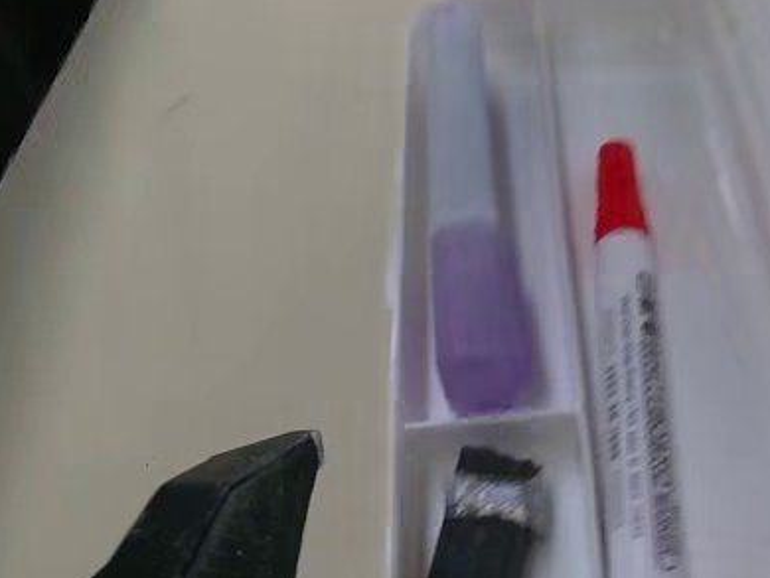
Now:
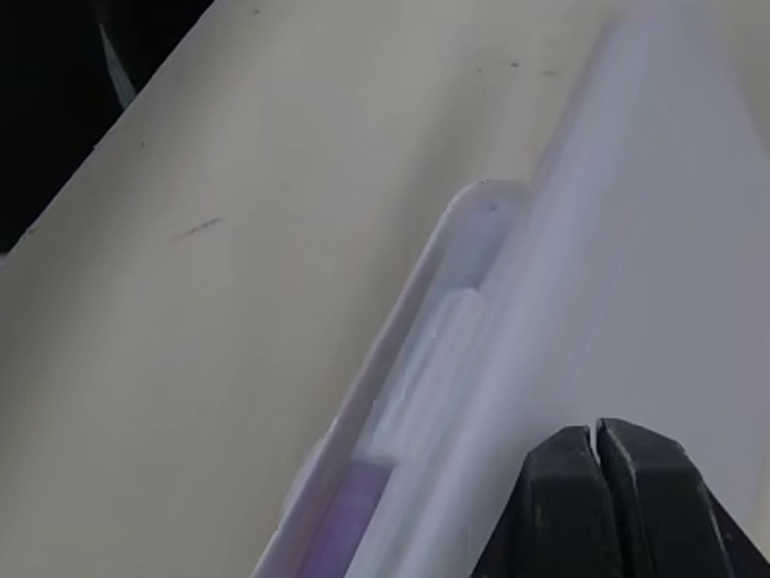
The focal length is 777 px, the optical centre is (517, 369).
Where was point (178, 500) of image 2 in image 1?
[188, 340]
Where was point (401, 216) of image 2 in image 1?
[324, 66]
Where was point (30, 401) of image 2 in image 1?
[29, 307]
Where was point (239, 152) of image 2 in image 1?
[160, 62]
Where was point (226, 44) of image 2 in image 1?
out of view
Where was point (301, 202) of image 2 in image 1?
[229, 82]
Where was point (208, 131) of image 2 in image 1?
[126, 55]
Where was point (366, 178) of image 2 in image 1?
[282, 48]
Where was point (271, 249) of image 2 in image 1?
[213, 126]
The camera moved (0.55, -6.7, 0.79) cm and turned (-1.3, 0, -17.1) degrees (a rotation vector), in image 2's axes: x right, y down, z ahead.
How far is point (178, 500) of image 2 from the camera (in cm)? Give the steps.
In image 1: (188, 340)
Lens distortion: small
Corrected for the turn = (188, 340) rotated by (1.3, 0, 17.1) degrees = (213, 227)
Shift in y = 227 - 500 = -273 px
Pixels from centre = 227 - 369 = -142 px
Depth = (focal length * move down - pixels from centre * move ahead) / shift = (777 * (-6.7) - (-142) * 0.79) / (-273) = (-5205.9 - (-112.18)) / (-273) = -5093.72 / (-273) = 18.7 cm
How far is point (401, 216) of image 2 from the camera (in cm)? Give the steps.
In image 1: (324, 66)
Lens distortion: small
Corrected for the turn = (324, 66) rotated by (1.3, 0, 17.1) degrees = (423, 2)
Shift in y = 2 - 216 = -214 px
Pixels from centre = 2 - 369 = -367 px
Depth = (focal length * move down - pixels from centre * move ahead) / shift = (777 * (-6.7) - (-367) * 0.79) / (-214) = (-5205.9 - (-289.93)) / (-214) = -4915.97 / (-214) = 23.0 cm
